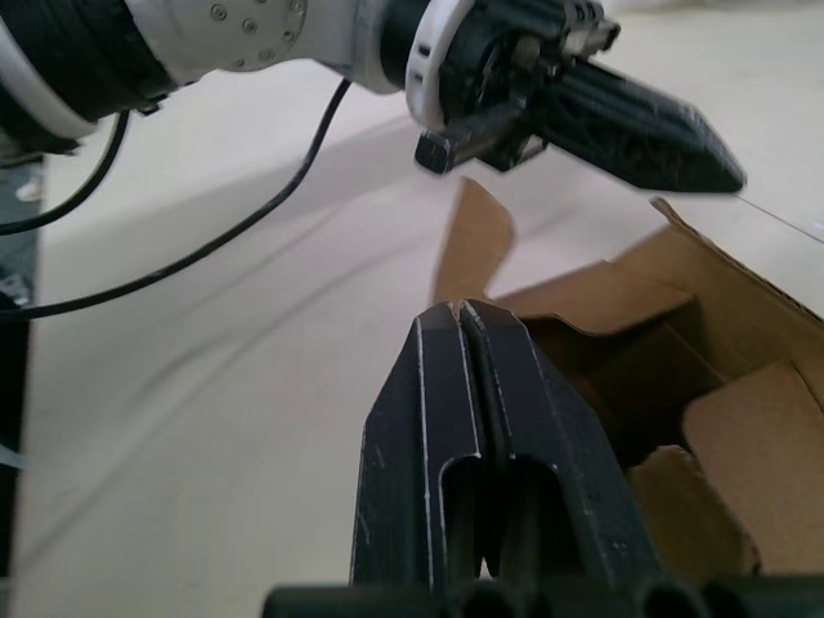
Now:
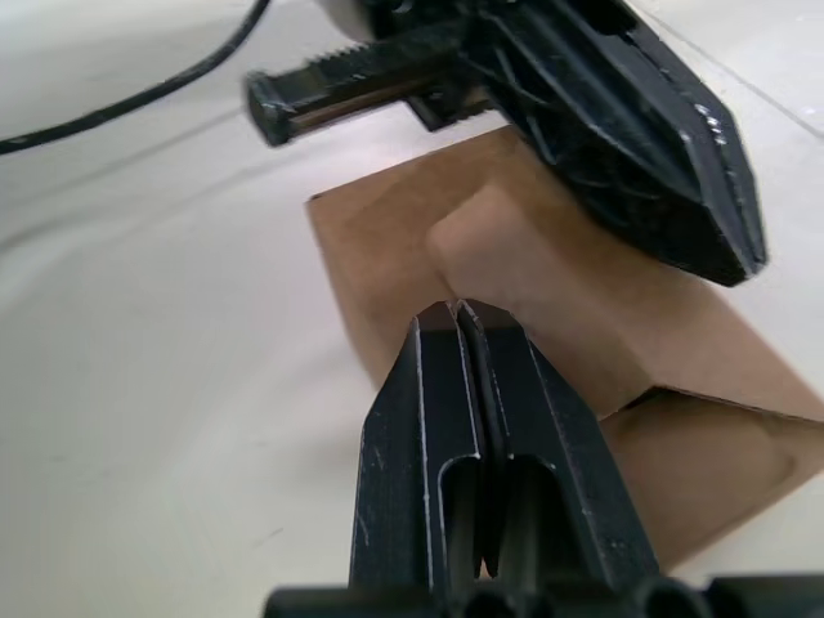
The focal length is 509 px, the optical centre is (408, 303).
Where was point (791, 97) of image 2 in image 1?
[801, 206]
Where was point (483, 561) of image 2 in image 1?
on the gripper
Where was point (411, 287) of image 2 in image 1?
hidden
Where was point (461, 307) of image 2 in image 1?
on the gripper
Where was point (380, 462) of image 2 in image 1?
on the gripper
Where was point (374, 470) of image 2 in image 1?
on the gripper
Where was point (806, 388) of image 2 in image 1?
out of view
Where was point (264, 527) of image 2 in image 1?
out of view
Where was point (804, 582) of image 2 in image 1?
on the gripper
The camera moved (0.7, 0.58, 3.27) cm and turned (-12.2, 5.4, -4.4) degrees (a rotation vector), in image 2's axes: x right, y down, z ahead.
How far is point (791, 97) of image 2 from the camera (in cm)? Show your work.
Same point in image 1: (801, 206)
Lens distortion: too large to triangulate
Depth ~ 26.3 cm
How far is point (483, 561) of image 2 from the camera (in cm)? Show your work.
Same point in image 1: it moves with the camera, so can't triangulate
Depth ~ 6.6 cm
